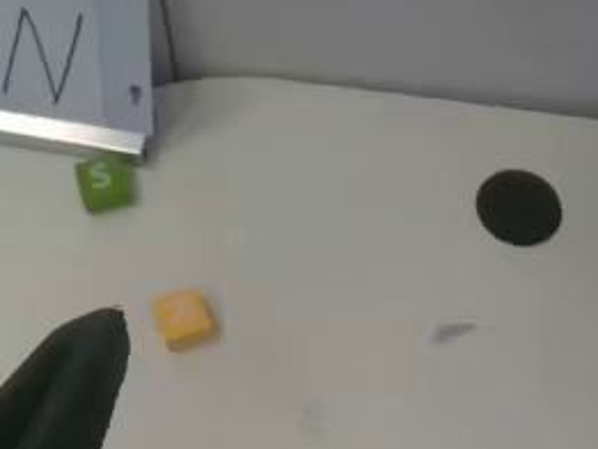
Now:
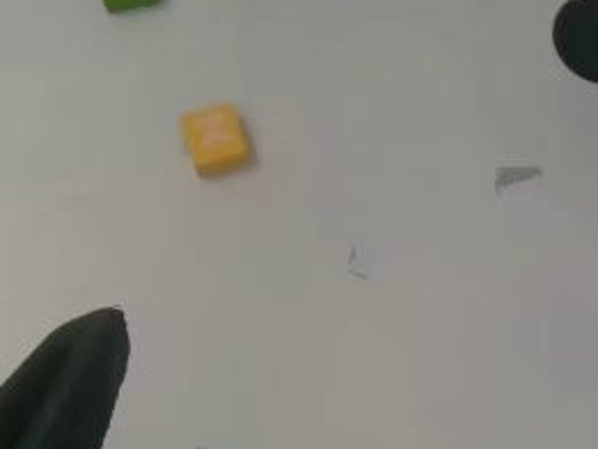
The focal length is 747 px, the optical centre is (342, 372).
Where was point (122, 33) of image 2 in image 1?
[100, 232]
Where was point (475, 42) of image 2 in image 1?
[408, 219]
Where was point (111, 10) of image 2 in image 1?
[91, 211]
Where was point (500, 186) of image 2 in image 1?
[440, 341]
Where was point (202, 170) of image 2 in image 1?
[172, 344]
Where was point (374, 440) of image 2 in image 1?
out of view
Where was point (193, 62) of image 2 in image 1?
[163, 252]
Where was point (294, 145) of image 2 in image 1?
[254, 317]
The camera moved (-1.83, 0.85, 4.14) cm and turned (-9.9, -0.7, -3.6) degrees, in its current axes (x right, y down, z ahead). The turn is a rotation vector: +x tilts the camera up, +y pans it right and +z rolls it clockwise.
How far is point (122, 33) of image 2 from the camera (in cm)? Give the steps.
In image 1: (100, 232)
Lens distortion: small
Corrected for the turn = (100, 232) rotated by (9.9, 0.7, 3.6) degrees = (112, 78)
Disparity in y = 78 - 33 = 45 px
Pixels from centre = 78 - 372 = -294 px
Depth = (focal length · move down - pixels from centre · move ahead) / disparity = (747 · 0.85 - (-294) · 4.14) / 45 = (634.95 - (-1217.16)) / 45 = 1852.11 / 45 = 41.2 cm
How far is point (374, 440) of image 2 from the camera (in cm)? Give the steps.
In image 1: out of view, so can't triangulate
Depth ≈ 38.8 cm
